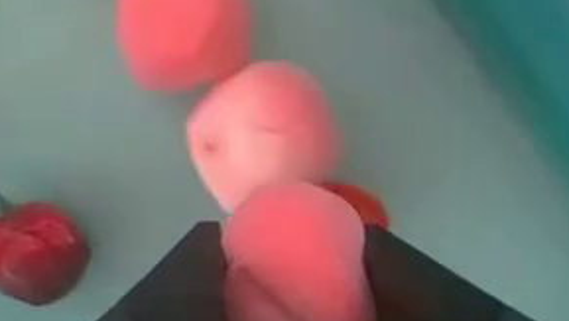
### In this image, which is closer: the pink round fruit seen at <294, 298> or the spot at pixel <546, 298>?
The pink round fruit seen at <294, 298>

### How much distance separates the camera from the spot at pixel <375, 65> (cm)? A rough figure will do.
About 15 cm

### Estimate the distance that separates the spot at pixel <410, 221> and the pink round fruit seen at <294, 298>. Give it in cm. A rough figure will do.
About 7 cm

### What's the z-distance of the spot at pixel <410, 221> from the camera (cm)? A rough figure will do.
About 15 cm

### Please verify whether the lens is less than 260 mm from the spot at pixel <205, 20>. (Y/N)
Y

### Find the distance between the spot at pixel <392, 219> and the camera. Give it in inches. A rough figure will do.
About 6 in

